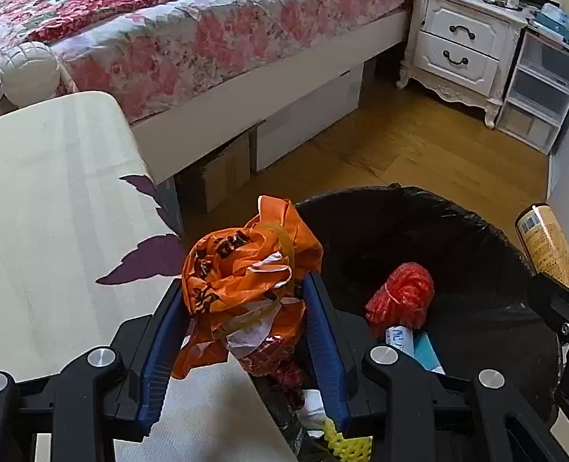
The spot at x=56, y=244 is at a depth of 17.3 cm.
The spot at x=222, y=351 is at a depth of 10.8 cm.
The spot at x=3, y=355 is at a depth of 12.5 cm.
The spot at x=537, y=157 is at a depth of 140.6 cm.
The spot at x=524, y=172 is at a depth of 131.2 cm.
